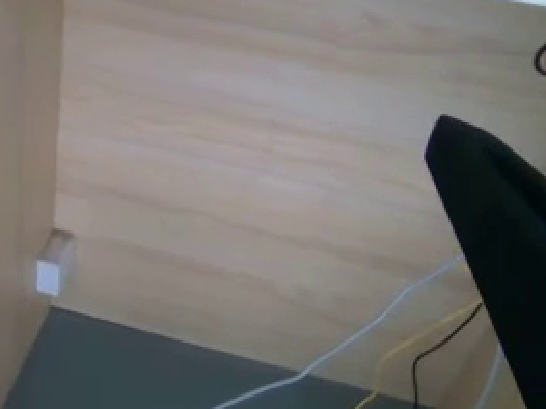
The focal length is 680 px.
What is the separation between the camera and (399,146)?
0.980 metres

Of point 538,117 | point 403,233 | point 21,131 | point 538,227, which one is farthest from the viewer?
point 403,233

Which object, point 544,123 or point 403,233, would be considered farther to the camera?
point 403,233

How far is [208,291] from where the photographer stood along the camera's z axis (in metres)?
1.161

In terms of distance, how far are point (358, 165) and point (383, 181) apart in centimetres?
4.4

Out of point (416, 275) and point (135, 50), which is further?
point (416, 275)

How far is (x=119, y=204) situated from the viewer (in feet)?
3.501

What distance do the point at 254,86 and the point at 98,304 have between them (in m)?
0.522

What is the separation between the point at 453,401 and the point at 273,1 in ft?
2.376

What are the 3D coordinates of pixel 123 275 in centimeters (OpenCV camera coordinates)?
(-26.2, 12.4, 115.5)

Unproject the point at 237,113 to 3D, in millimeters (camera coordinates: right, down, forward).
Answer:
(-54, -128, 962)

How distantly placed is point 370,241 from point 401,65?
287 mm

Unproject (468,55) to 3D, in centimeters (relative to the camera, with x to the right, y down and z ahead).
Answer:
(23.2, -18.6, 90.2)

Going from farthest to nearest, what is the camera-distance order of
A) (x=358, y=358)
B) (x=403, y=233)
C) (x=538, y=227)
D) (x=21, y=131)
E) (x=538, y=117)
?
(x=358, y=358)
(x=403, y=233)
(x=538, y=117)
(x=21, y=131)
(x=538, y=227)

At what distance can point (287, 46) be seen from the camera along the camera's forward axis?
2.958ft

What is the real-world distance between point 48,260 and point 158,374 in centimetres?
27.6

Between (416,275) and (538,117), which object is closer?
(538,117)

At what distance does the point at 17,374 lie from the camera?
43.46 inches

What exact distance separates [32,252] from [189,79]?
14.52 inches

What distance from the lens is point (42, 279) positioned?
1088mm

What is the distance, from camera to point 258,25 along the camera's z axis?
2.902ft

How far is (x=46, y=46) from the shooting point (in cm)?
84.5

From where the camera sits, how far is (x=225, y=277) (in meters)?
1.140
